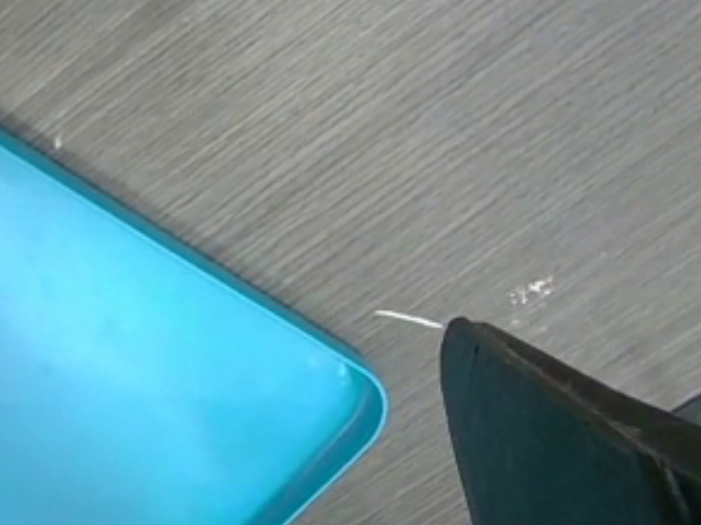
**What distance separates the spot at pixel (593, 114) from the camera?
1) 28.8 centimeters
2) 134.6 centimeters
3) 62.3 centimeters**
1

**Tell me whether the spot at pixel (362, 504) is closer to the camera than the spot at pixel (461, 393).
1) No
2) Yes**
1

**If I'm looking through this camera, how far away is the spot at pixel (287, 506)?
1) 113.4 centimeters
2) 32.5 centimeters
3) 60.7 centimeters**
2

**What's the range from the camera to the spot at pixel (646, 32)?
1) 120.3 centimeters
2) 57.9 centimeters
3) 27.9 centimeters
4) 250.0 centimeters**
3

